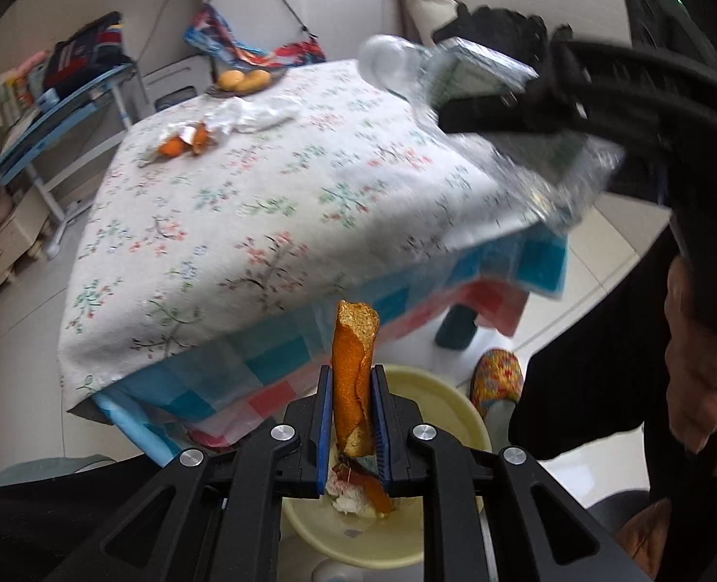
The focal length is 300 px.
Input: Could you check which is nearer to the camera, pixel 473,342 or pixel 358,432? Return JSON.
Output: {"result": "pixel 358,432"}
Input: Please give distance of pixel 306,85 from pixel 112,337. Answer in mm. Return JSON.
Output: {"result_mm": 438}
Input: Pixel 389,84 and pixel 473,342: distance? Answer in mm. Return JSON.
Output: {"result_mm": 548}
